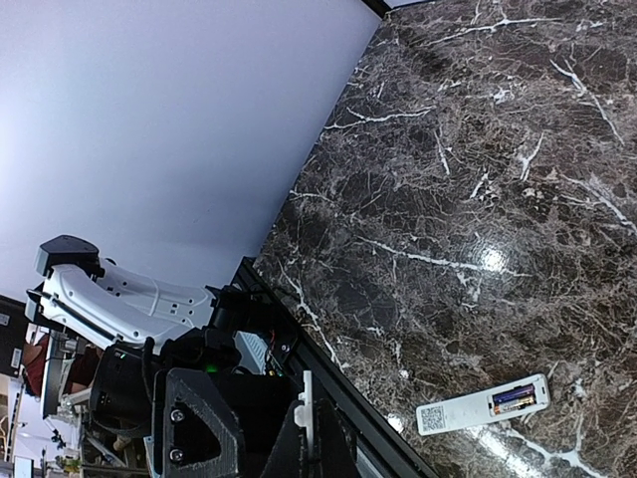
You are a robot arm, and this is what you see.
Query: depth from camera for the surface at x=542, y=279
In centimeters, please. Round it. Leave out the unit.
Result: 30
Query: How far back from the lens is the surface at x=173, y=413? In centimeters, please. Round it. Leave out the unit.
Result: 15
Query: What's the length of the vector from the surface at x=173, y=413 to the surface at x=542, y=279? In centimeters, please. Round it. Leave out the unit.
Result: 35
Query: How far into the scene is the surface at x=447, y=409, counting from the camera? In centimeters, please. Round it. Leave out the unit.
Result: 32
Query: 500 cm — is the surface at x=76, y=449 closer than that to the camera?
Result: yes
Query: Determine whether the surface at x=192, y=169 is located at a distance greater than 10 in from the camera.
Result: yes
